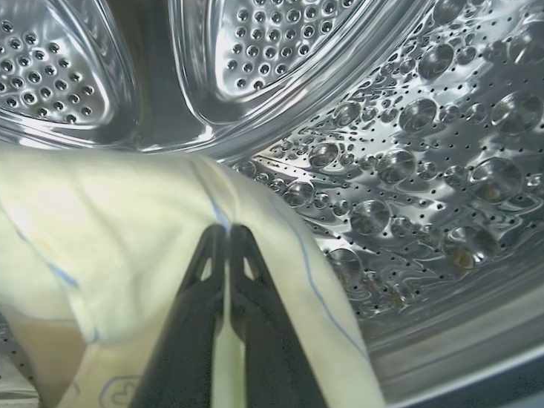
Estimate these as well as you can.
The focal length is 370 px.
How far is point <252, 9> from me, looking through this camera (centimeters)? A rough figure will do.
28
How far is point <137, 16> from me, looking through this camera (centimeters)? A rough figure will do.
26
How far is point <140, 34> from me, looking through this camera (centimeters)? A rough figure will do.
27
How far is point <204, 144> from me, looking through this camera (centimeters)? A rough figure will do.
35
